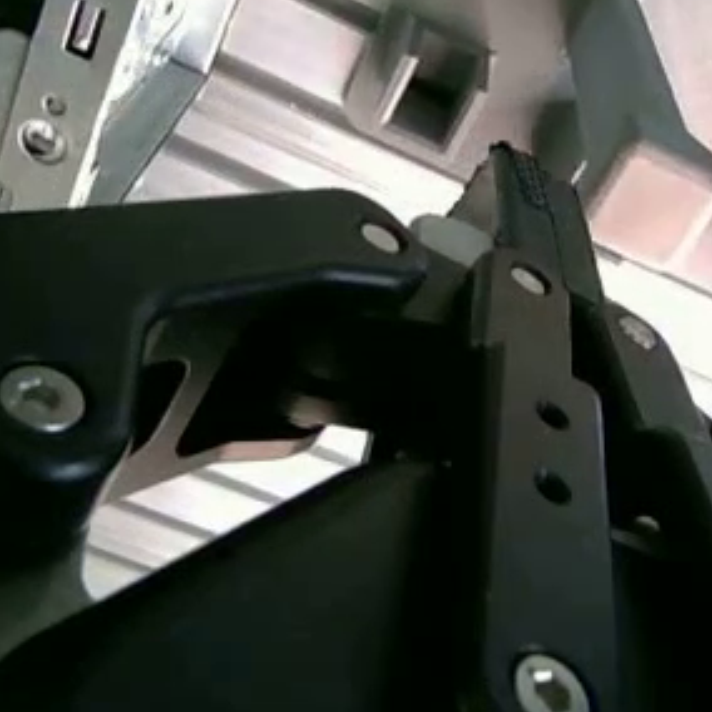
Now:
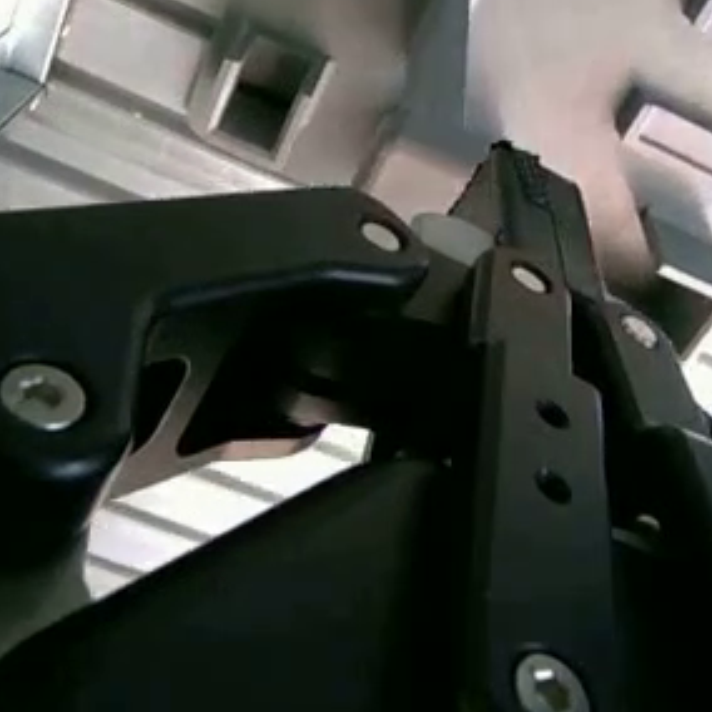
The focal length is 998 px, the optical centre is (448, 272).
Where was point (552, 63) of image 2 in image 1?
out of view
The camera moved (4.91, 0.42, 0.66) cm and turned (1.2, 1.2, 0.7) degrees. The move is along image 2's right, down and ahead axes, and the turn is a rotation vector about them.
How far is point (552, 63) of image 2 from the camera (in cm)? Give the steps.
Match in image 1: out of view, so can't triangulate
Depth ≈ 35.1 cm
